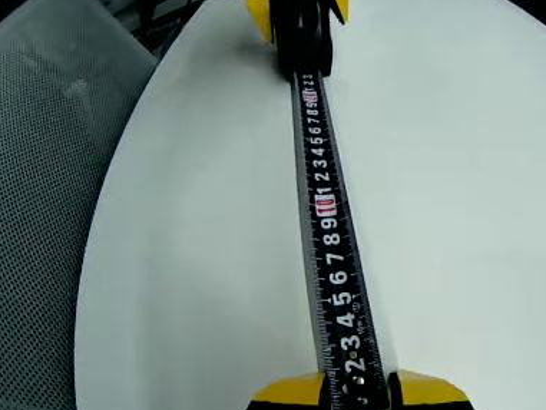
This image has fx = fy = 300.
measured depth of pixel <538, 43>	23.3 cm
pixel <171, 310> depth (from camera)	15.8 cm
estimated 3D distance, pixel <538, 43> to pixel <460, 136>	26.1 cm
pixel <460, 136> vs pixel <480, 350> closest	pixel <480, 350>
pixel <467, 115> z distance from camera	18.2 cm
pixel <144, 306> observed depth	16.5 cm
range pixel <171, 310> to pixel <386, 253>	12.2 cm
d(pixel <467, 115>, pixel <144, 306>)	25.2 cm
